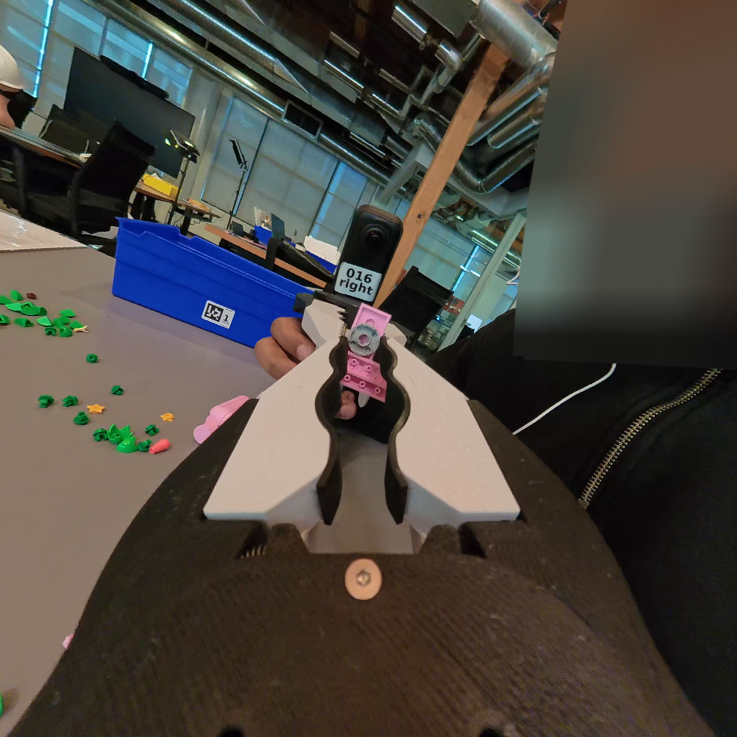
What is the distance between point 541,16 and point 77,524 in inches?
134.18

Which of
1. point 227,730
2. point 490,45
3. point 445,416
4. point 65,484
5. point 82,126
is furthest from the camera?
point 82,126

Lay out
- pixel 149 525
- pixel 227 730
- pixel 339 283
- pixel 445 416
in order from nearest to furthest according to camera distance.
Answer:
pixel 227 730 < pixel 149 525 < pixel 445 416 < pixel 339 283

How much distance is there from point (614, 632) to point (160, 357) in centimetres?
40.2

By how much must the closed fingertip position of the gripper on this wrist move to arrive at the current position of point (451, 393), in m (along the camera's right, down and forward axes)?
(0.026, 0.022, -0.055)

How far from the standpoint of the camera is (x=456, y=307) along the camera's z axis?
4915 millimetres

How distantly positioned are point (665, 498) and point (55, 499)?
32.7 cm

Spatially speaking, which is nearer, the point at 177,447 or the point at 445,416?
the point at 445,416

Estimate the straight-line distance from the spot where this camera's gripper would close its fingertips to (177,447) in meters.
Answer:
0.185

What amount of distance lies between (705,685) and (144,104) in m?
6.724

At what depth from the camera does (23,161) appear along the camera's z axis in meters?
1.475

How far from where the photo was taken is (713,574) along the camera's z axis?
139 mm

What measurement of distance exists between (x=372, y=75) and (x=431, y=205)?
2.378 metres

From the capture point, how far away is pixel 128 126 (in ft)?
14.571

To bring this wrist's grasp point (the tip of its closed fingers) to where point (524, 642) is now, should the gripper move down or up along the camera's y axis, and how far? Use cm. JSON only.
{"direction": "down", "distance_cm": 5.3}

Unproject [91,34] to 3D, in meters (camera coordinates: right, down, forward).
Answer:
(-4.286, -5.171, 4.785)

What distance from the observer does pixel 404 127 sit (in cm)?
397.6

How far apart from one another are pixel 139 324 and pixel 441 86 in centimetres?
341.3

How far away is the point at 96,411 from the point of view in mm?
229

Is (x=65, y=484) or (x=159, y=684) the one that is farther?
(x=65, y=484)

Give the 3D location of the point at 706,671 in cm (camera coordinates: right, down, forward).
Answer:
(13.9, 12.5, 12.7)

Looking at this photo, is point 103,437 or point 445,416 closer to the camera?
point 445,416

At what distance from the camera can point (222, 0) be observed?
3490 mm

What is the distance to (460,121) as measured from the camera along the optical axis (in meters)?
2.538

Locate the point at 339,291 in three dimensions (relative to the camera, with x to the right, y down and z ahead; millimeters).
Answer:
(-28, -74, 298)

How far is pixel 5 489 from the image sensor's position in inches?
6.24

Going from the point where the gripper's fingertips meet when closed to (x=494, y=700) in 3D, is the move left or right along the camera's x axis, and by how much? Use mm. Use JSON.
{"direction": "right", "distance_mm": 16}
